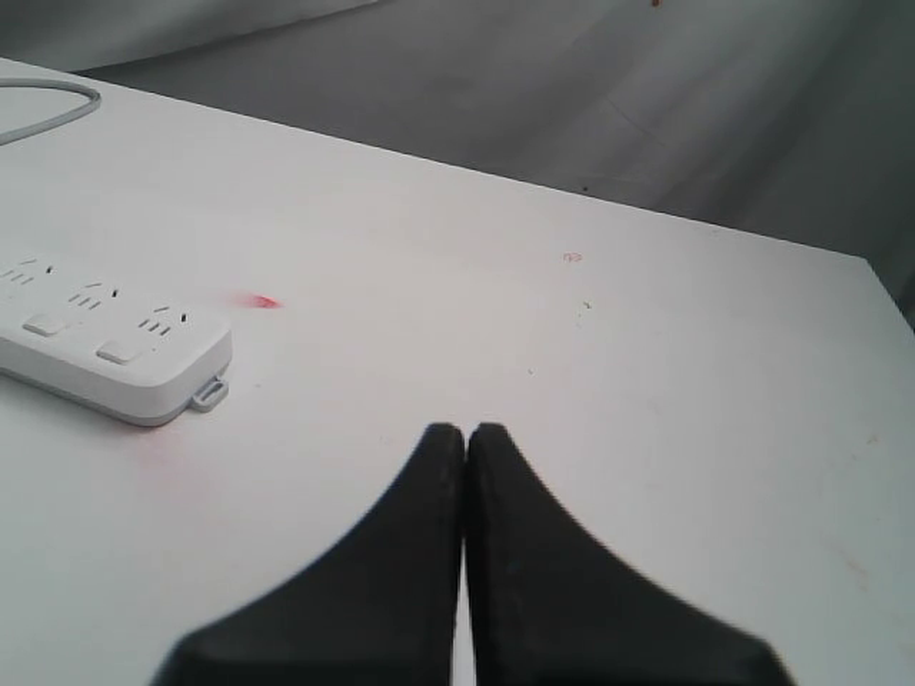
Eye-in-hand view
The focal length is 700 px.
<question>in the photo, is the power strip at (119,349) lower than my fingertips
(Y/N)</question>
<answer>N.</answer>
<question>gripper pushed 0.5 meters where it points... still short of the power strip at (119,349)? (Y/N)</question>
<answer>N.</answer>
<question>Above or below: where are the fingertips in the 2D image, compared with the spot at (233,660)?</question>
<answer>Above.</answer>
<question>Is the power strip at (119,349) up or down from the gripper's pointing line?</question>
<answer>Down.</answer>
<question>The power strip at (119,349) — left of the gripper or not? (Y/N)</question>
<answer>Y.</answer>
